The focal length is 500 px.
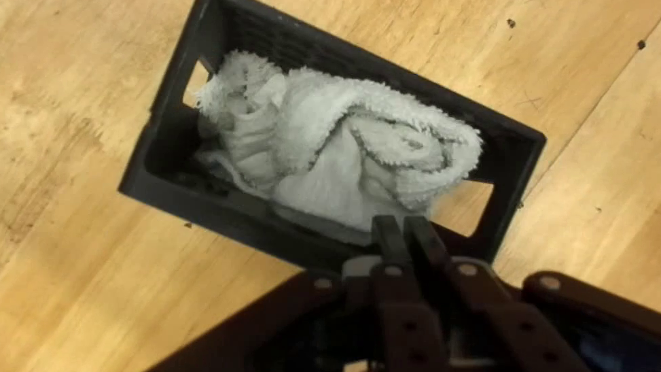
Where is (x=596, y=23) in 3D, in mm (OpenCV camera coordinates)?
(168, -103, 322)

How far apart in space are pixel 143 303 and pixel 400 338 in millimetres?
248

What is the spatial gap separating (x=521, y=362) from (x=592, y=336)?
0.03 meters

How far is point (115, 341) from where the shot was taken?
11.90 inches

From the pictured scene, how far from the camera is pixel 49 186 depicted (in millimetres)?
289

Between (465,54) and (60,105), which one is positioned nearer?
(60,105)

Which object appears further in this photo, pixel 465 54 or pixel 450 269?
pixel 465 54

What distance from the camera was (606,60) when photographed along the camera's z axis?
325 millimetres

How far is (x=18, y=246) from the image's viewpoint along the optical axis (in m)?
0.29

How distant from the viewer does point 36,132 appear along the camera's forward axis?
286 millimetres

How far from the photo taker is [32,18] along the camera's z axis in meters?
0.28

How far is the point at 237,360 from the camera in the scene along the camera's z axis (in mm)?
93

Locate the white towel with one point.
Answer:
(333, 164)

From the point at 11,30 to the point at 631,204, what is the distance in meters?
0.40

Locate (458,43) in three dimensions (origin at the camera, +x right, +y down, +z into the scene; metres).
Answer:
(0.079, -0.088, 0.312)

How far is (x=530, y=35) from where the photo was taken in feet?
1.04

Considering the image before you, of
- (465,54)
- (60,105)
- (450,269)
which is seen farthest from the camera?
(465,54)

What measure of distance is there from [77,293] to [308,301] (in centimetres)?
23.9
